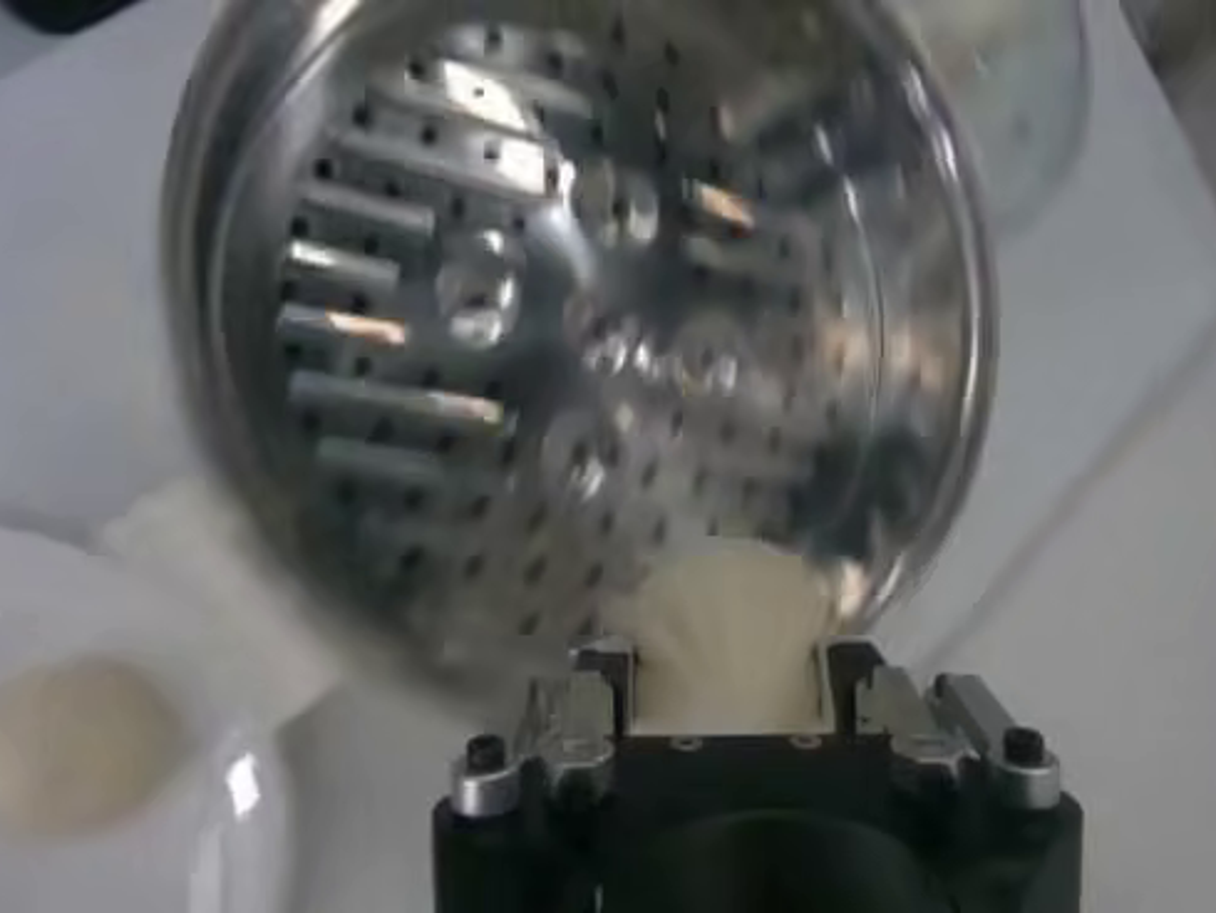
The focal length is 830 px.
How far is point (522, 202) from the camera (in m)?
0.334
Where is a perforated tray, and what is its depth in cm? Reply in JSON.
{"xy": [609, 348], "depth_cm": 35.6}
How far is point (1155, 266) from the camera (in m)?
0.665
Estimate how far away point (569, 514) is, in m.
0.353
